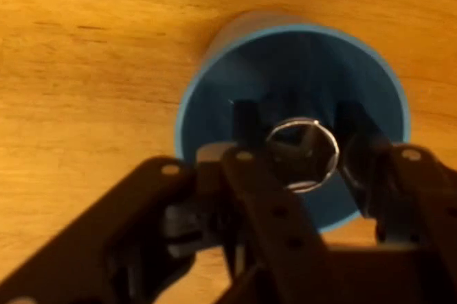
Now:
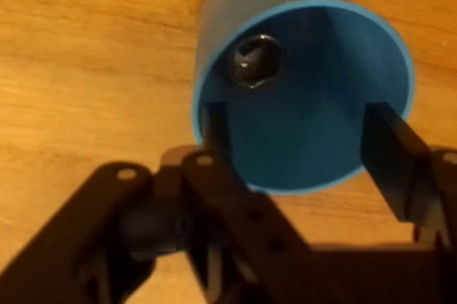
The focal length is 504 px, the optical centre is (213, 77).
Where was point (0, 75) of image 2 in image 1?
[7, 166]
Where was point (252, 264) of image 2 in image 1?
on the gripper
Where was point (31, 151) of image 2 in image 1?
[41, 235]
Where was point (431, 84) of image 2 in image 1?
[422, 129]
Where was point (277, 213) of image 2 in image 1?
on the gripper
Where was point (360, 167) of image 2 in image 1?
moved
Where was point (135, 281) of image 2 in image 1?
on the gripper
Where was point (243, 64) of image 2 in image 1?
hidden
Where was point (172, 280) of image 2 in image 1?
out of view
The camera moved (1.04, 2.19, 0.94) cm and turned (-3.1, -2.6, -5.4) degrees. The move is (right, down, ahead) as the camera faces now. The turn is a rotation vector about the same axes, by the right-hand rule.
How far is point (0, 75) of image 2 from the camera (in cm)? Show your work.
Same point in image 1: (7, 166)
Lens distortion: small
Corrected for the turn = (7, 166) rotated by (3.1, 2.6, 5.4) degrees = (29, 119)
Parallax in y = 119 - 75 = 44 px
Pixels from centre = 119 - 77 = 42 px
Depth = (focal length × move down - pixels from centre × move ahead) / parallax = (504 × 2.19 - 42 × 0.94) / 44 = (1103.76 - 39.48) / 44 = 1064.28 / 44 = 24.2 cm
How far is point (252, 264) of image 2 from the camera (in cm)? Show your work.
Same point in image 1: it moves with the camera, so can't triangulate
Estimated depth ≈ 8.3 cm
